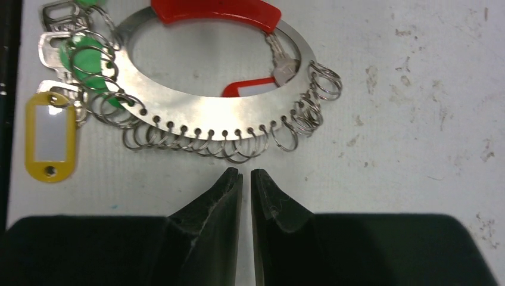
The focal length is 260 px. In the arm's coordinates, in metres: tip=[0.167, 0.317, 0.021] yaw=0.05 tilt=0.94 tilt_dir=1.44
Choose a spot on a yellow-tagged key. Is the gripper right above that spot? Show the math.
Yellow-tagged key: at (49, 160)
Where the gripper would land: (238, 171)
Offset right in the picture ≈ -0.107 m
Offset up in the picture ≈ 0.007 m
Picture right, in the arm's axes = (cos(yaw), sin(yaw)) = (cos(0.05), sin(0.05)) = (0.999, 0.050)
Picture up, in the arm's axes = (-sin(yaw), cos(yaw)) = (-0.050, 0.999)
Move = offset right * picture right + offset up * picture up = -0.107 * (0.999, 0.050) + 0.007 * (-0.050, 0.999) = (-0.107, 0.002) m
New position = tip + move = (0.167, 0.317) + (-0.107, 0.002) = (0.060, 0.319) m
Length of the move = sqrt((-0.107)^2 + 0.002^2) = 0.107 m
Lined up (within 0.02 m)? 0.107 >= 0.02, so no
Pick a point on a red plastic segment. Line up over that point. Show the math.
Red plastic segment: at (253, 12)
Where the gripper would land: (238, 171)
Offset right in the picture ≈ 0.007 m
Offset up in the picture ≈ 0.103 m
Picture right, in the arm's axes = (cos(yaw), sin(yaw)) = (cos(0.05), sin(0.05)) = (0.999, 0.050)
Picture up, in the arm's axes = (-sin(yaw), cos(yaw)) = (-0.050, 0.999)
Move = offset right * picture right + offset up * picture up = 0.007 * (0.999, 0.050) + 0.103 * (-0.050, 0.999) = (0.002, 0.103) m
New position = tip + move = (0.167, 0.317) + (0.002, 0.103) = (0.169, 0.420) m
Length of the move = sqrt(0.002^2 + 0.103^2) = 0.103 m
Lined up already (within 0.02 m)? 0.103 >= 0.02, so no
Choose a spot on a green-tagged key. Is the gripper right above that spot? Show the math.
Green-tagged key: at (86, 59)
Where the gripper would land: (238, 171)
Offset right in the picture ≈ -0.090 m
Offset up in the picture ≈ 0.065 m
Picture right, in the arm's axes = (cos(yaw), sin(yaw)) = (cos(0.05), sin(0.05)) = (0.999, 0.050)
Picture up, in the arm's axes = (-sin(yaw), cos(yaw)) = (-0.050, 0.999)
Move = offset right * picture right + offset up * picture up = -0.090 * (0.999, 0.050) + 0.065 * (-0.050, 0.999) = (-0.093, 0.060) m
New position = tip + move = (0.167, 0.317) + (-0.093, 0.060) = (0.074, 0.377) m
Length of the move = sqrt((-0.093)^2 + 0.060^2) = 0.111 m
Lined up (within 0.02 m)? 0.111 >= 0.02, so no
